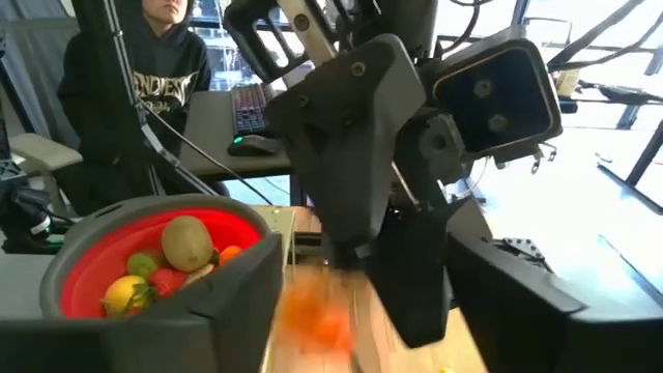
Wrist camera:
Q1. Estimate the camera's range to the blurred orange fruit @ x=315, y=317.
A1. 543 mm

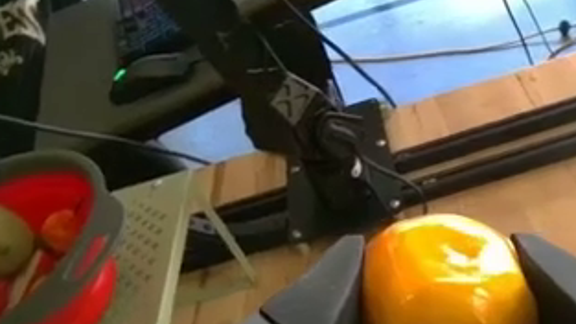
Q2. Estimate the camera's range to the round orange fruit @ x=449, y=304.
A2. 83 mm

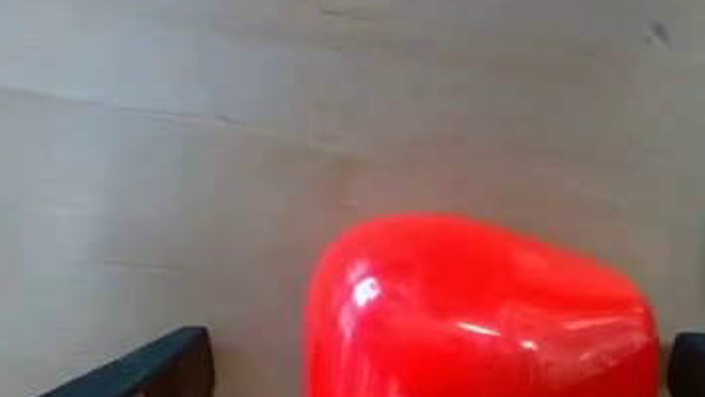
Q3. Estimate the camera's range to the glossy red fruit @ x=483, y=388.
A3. 81 mm

